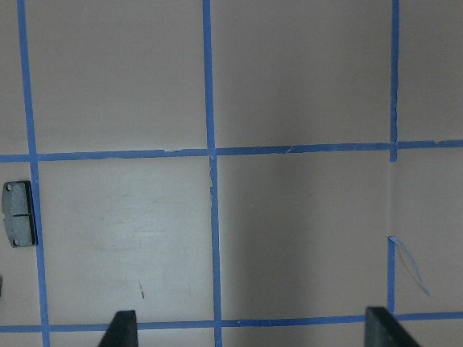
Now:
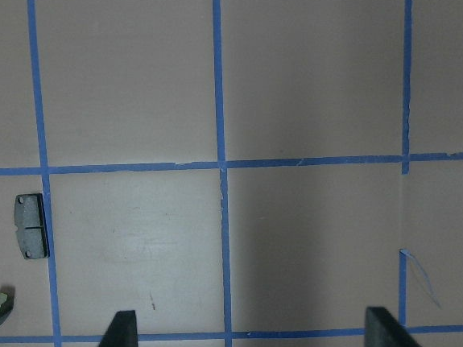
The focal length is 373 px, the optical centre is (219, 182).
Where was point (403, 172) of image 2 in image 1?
[391, 160]
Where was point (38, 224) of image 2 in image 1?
[26, 211]
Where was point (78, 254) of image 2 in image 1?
[66, 241]
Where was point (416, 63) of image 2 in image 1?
[404, 51]
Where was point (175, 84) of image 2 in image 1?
[165, 71]
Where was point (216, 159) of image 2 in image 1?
[205, 147]
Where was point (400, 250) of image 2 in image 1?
[389, 238]
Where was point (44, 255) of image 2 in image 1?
[32, 243]
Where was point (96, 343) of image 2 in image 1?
[86, 334]
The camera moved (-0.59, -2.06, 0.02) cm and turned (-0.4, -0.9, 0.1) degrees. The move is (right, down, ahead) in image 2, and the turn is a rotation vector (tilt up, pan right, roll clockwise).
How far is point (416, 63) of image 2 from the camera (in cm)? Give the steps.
Same point in image 1: (404, 51)
Lens distortion: small
Corrected for the turn = (404, 51) rotated by (0.4, 0.9, -0.1) degrees = (412, 47)
Disparity in y = 47 − 63 = -16 px
Pixels from centre = 47 − 182 = -135 px
Depth = (focal length × move down − pixels from centre × move ahead) / disparity = (373 × (-2.06) − (-135) × 0.02) / (-16) = (-768.38 − (-2.7)) / (-16) = -765.68 / (-16) = 47.9 cm
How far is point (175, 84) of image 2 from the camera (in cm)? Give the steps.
Same point in image 1: (165, 71)
Lens distortion: small
Corrected for the turn = (165, 71) rotated by (0.4, 0.9, -0.1) degrees = (171, 68)
Disparity in y = 68 − 84 = -16 px
Pixels from centre = 68 − 182 = -114 px
Depth = (focal length × move down − pixels from centre × move ahead) / disparity = (373 × (-2.06) − (-114) × 0.02) / (-16) = (-768.38 − (-2.28)) / (-16) = -766.1 / (-16) = 47.9 cm
